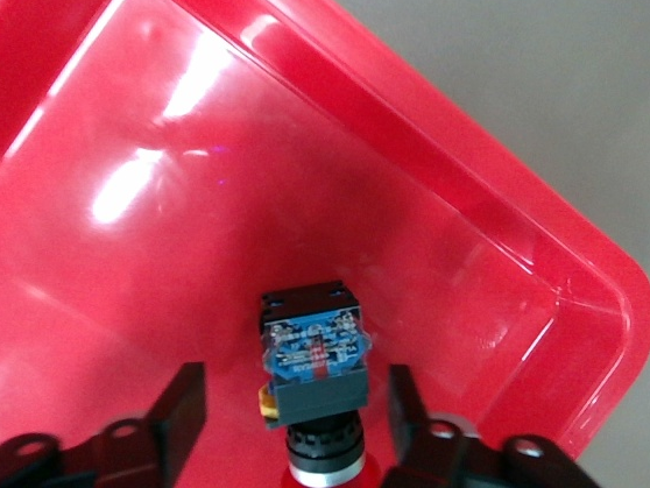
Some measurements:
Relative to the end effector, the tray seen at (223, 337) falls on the left.
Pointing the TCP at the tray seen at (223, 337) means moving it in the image up.
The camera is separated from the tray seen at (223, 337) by 17 cm.
